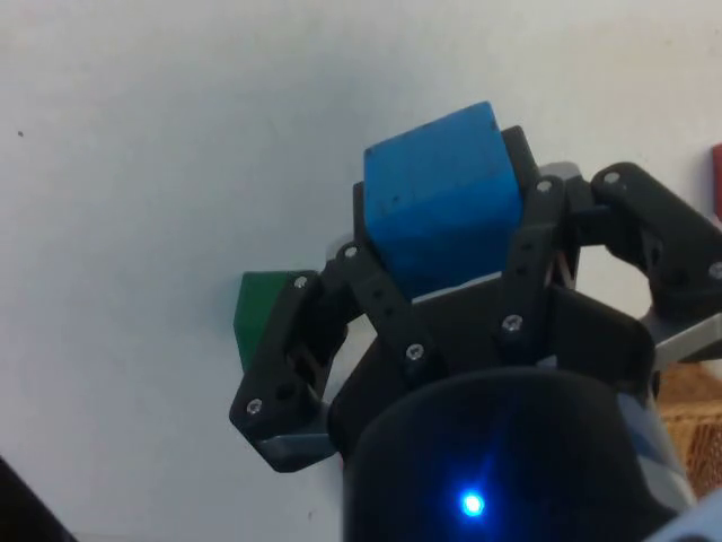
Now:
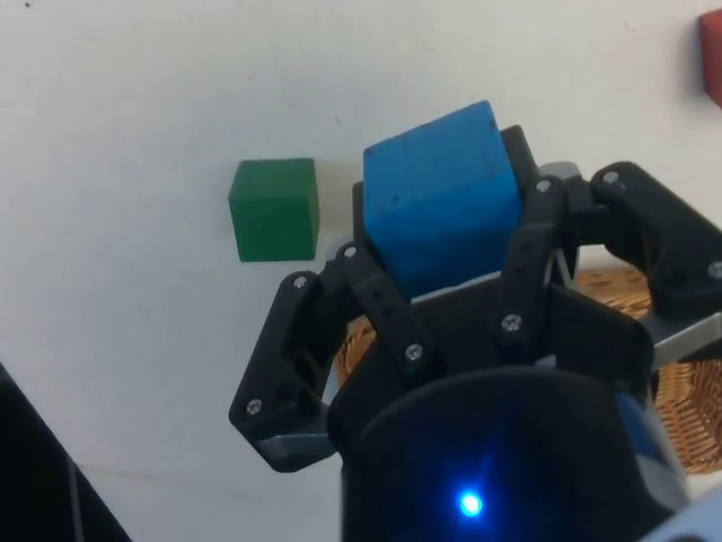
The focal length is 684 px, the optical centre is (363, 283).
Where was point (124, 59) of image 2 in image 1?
[124, 183]
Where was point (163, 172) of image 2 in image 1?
[162, 283]
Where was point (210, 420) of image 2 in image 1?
[208, 500]
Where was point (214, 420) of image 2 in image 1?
[212, 500]
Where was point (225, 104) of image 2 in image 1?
[227, 223]
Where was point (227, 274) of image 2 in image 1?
[227, 373]
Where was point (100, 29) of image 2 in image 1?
[99, 156]
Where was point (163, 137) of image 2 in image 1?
[163, 252]
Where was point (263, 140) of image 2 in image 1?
[266, 255]
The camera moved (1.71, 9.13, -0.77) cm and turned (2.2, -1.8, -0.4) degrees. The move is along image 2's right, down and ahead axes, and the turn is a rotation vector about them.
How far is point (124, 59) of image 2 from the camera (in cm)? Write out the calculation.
Same point in image 1: (124, 183)
Lens distortion: small
Without the rotation = (124, 183) rotated by (-2.2, 1.8, 0.4) degrees = (150, 209)
Parallax in y = 209 - 59 = 150 px
Pixels from centre = 209 - 283 = -74 px
Depth = (focal length · move down - pixels from centre · move ahead) / parallax = (684 · 9.13 - (-74) · (-0.77)) / 150 = (6244.92 - 56.98) / 150 = 6187.94 / 150 = 41.3 cm
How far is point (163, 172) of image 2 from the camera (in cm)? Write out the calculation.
Same point in image 1: (162, 283)
Lens distortion: small
Without the rotation = (162, 283) rotated by (-2.2, 1.8, 0.4) degrees = (185, 308)
Parallax in y = 308 - 172 = 136 px
Pixels from centre = 308 - 283 = 25 px
Depth = (focal length · move down - pixels from centre · move ahead) / parallax = (684 · 9.13 - 25 · (-0.77)) / 136 = (6244.92 - (-19.25)) / 136 = 6264.17 / 136 = 46.1 cm
